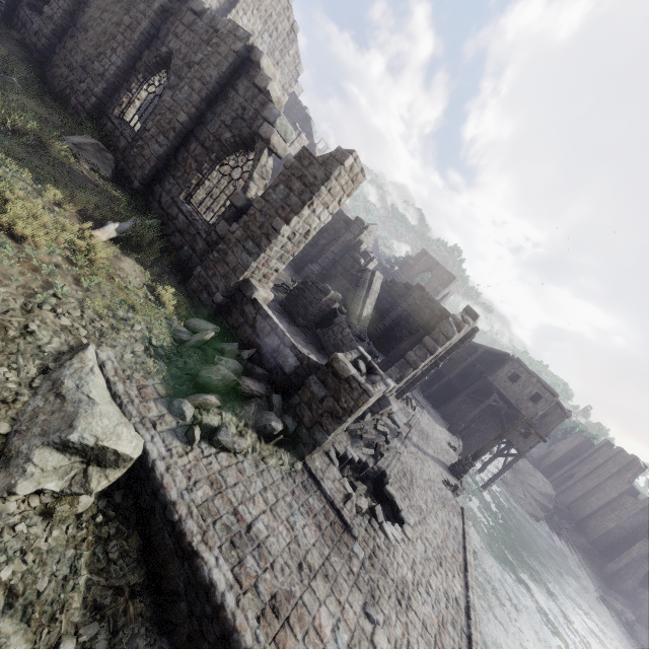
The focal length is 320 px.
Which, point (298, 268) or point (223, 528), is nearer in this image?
point (223, 528)

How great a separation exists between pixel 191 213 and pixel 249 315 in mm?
4136

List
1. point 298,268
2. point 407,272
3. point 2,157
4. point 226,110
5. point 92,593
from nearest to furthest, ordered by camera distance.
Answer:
point 92,593, point 2,157, point 226,110, point 298,268, point 407,272

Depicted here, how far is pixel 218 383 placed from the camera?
264 inches

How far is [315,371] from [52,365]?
16.6 feet

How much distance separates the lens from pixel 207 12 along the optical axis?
10867 millimetres

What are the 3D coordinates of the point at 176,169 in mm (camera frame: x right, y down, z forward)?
(-4820, -5052, 10602)

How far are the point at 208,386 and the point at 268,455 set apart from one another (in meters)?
1.94

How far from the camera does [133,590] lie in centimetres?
428

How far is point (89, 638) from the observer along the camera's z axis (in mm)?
3670

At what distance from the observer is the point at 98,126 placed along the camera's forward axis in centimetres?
1242

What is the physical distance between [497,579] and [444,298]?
33241 millimetres

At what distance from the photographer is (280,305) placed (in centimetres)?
1403

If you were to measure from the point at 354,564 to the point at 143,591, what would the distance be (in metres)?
3.94

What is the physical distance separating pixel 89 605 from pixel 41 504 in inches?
52.2

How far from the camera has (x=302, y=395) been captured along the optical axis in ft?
25.7

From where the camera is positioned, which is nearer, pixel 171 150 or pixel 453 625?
pixel 453 625

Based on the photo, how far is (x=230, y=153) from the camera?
1024 cm

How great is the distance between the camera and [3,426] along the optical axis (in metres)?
3.84

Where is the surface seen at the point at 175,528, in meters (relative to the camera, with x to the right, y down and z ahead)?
(-2.04, 2.81, 4.46)

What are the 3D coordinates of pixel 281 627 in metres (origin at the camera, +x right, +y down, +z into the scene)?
(-0.60, 4.22, 4.52)

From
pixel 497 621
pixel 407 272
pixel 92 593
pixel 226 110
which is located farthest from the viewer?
pixel 407 272

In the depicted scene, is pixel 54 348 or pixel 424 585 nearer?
pixel 54 348
